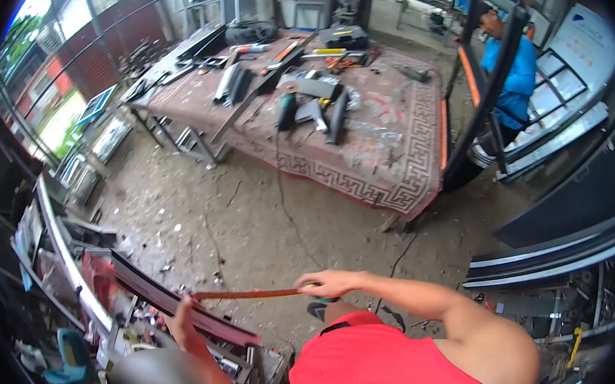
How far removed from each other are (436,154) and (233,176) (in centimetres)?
144.7

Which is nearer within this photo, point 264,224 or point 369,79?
point 369,79

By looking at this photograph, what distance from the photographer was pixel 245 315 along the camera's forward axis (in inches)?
49.72

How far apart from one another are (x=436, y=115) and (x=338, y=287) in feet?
3.433

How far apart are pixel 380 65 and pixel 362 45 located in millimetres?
253

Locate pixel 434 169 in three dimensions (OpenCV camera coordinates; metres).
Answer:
(0.545, -0.097, 0.833)

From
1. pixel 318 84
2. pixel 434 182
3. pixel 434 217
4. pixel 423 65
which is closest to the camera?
pixel 434 182

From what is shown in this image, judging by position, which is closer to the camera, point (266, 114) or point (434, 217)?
point (266, 114)

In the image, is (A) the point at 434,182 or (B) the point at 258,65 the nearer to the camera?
(A) the point at 434,182

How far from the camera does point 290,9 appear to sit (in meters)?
2.277

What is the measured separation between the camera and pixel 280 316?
50.35 inches

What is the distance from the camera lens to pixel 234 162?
70.04 inches

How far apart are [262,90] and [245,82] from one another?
174 millimetres

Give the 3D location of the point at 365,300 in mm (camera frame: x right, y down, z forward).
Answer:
(379, 713, 1286)

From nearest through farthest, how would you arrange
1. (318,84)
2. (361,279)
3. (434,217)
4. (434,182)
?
1. (361,279)
2. (434,182)
3. (318,84)
4. (434,217)

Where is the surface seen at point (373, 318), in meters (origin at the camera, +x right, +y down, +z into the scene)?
(0.183, 0.354, 0.525)

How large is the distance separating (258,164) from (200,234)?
2.391 feet

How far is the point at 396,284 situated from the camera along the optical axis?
395 mm

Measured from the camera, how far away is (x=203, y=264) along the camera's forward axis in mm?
1394

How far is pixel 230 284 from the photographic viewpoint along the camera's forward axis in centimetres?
132.2

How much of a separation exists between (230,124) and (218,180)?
81.5cm

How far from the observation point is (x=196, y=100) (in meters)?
1.105

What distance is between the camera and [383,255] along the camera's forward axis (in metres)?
1.394
